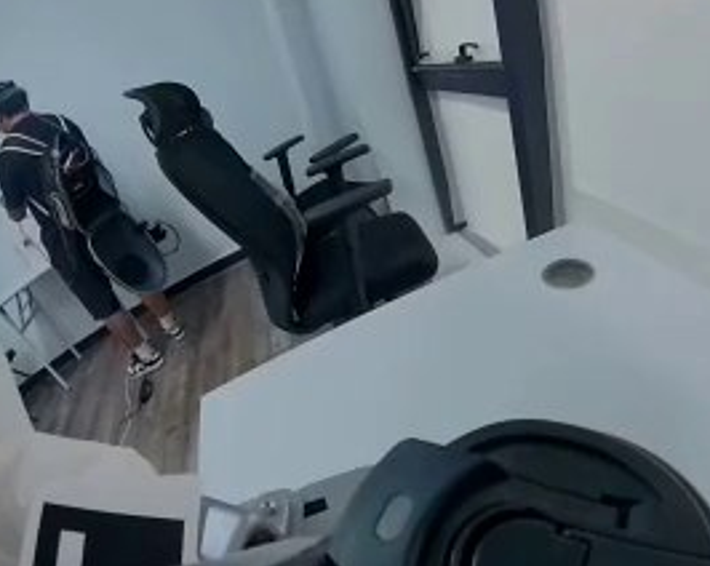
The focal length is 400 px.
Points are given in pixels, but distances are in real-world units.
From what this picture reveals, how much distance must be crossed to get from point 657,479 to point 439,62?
201.5 cm

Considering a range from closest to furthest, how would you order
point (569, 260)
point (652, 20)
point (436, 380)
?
point (436, 380) < point (569, 260) < point (652, 20)

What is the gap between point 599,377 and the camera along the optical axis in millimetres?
322

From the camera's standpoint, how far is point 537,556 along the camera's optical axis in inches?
2.90

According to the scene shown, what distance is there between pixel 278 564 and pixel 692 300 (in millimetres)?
468

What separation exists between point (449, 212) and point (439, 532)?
229.9 centimetres

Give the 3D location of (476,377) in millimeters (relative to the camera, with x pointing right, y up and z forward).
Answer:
(120, -97, 394)

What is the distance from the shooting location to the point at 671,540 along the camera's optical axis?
6.5 centimetres

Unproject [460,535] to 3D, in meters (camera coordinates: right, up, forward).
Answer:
(0.021, -0.061, 0.085)

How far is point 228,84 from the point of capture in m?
2.73

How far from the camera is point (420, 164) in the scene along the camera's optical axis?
220.4cm

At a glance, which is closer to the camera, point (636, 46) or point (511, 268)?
point (511, 268)

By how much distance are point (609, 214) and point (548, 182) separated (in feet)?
0.86

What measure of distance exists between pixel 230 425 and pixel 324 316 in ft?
3.07

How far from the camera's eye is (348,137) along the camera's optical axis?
1.95 meters

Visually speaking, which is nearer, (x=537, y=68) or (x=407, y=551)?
(x=407, y=551)

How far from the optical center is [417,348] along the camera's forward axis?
18.48 inches

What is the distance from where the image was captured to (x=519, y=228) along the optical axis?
1570 millimetres

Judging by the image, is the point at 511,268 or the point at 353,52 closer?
the point at 511,268

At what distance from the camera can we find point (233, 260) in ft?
11.11

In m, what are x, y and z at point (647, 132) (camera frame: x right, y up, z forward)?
(0.621, 0.378, 0.737)

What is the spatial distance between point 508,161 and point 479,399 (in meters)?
1.31

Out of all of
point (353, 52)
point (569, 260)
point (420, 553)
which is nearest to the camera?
point (420, 553)
